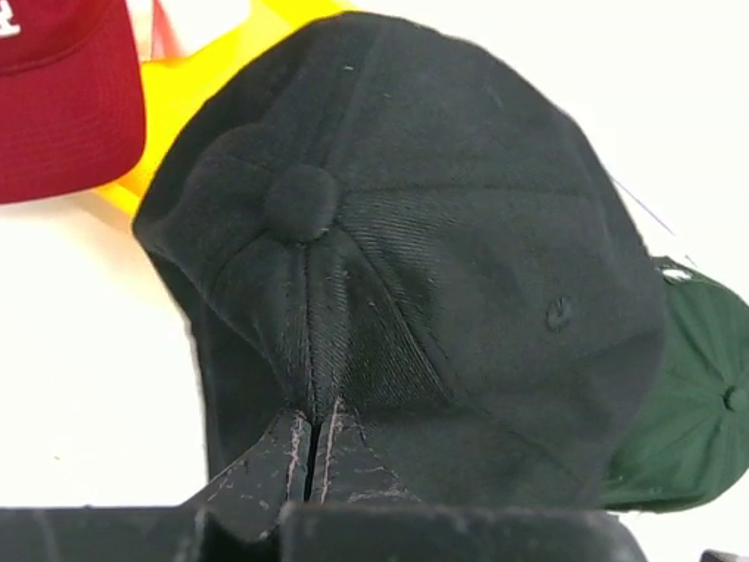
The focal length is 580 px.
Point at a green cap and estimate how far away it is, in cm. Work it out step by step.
Position in the image: (699, 432)
Endpoints: (675, 509), (726, 288)
Size in pixels = √((726 - 675)² + (509 - 288)²) = 227 px
Real size ≈ 14.5 cm
Depth = focal length × real size / size in pixels = 580 × 14.5 / 227 = 37.0 cm
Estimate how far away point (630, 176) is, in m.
0.626
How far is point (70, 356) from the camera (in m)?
0.432
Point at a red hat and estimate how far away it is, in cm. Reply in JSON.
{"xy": [14, 96], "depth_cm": 34.9}
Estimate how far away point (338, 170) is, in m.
0.150
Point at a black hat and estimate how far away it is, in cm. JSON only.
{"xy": [394, 244], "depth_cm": 14.7}
